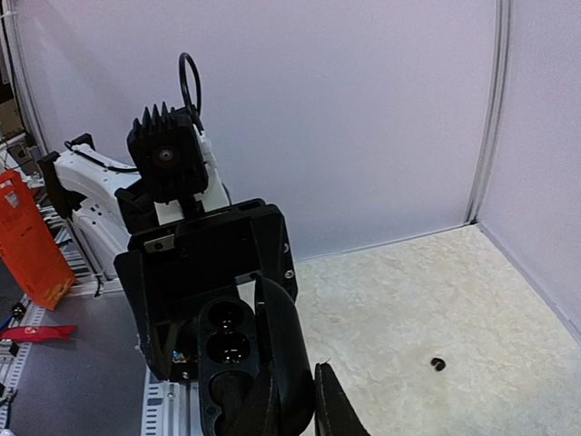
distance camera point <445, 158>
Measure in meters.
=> The estimated depth of point <445, 158> from the camera is 0.690 meters.
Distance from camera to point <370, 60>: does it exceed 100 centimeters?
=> No
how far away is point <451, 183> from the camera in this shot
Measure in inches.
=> Along the camera's viewing axis, point <451, 183> is 28.9 inches out.
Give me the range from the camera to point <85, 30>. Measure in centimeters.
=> In this image, the depth of point <85, 30> is roughly 39.8 centimeters.
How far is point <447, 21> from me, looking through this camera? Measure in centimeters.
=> Along the camera's viewing axis, point <447, 21> is 50.1 centimeters out.
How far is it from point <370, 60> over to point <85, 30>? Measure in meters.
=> The straight-line distance between point <370, 60> and point <85, 30> is 0.539 meters.
